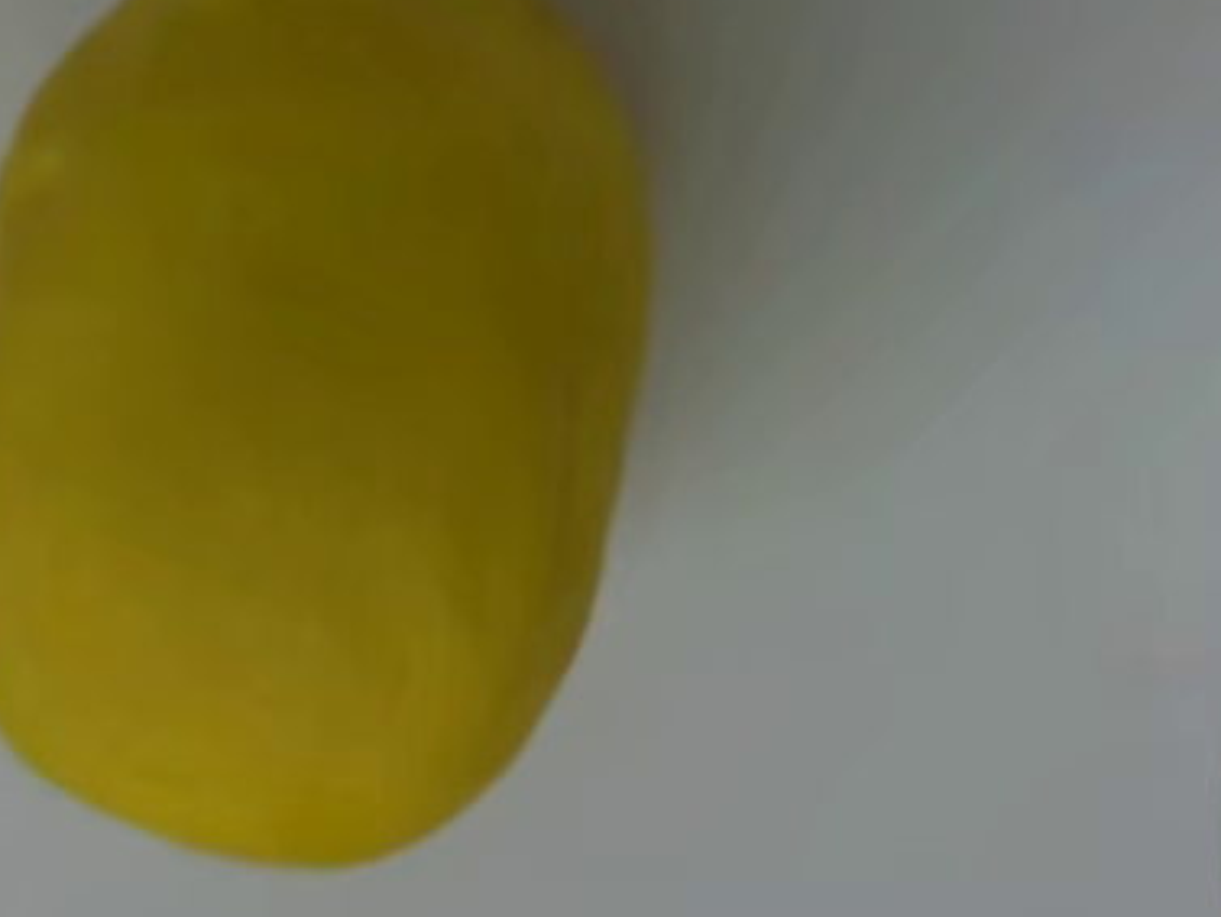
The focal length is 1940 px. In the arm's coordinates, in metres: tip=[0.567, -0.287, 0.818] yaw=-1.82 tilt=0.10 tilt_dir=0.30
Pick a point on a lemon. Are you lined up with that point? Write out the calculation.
Lemon: pixel (293, 387)
Going straight down, the gripper lands at: (553, 497)
Offset right in the picture ≈ -0.019 m
Offset up in the picture ≈ 0.011 m
Picture right, in the arm's axes = (cos(yaw), sin(yaw)) = (cos(-1.82), sin(-1.82)) = (-0.247, -0.969)
Picture up, in the arm's axes = (-sin(yaw), cos(yaw)) = (0.969, -0.247)
Move = offset right × picture right + offset up × picture up = -0.019 × (-0.247, -0.969) + 0.011 × (0.969, -0.247) = (0.015, 0.016) m
Goal = tip + move = (0.567, -0.287) + (0.015, 0.016) = (0.582, -0.271) m
Distance to move = √(0.015² + 0.016²) = 0.022 m
Lined up (within 0.02 m)? 0.022 ≥ 0.02, so no
